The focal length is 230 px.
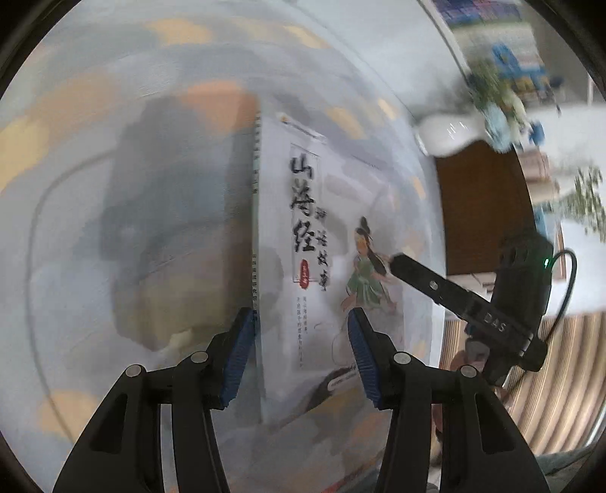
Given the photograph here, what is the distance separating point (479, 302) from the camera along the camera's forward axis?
0.124 metres

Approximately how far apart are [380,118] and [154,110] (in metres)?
0.315

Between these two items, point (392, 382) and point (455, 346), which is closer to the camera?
point (392, 382)

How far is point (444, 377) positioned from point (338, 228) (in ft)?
0.473

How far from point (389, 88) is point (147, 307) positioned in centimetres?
55.2

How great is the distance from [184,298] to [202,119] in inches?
4.30

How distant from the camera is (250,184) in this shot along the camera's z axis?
0.143m

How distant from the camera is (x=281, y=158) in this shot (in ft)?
0.514

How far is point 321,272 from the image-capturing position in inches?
6.78

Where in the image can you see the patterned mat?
(95,114)

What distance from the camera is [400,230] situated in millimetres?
278

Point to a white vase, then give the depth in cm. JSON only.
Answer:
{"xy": [447, 133], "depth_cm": 37.4}

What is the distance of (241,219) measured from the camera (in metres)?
0.138

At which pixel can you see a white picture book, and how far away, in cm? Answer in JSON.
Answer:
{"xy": [311, 235], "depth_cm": 16.8}

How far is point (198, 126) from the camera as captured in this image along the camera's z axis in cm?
11.9

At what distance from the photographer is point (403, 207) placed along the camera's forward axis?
11.51 inches

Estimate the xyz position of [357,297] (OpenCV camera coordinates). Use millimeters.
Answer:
(50, 39, 200)

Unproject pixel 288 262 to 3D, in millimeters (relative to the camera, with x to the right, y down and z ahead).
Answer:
(-8, 6, 152)

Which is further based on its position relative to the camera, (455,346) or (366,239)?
(455,346)
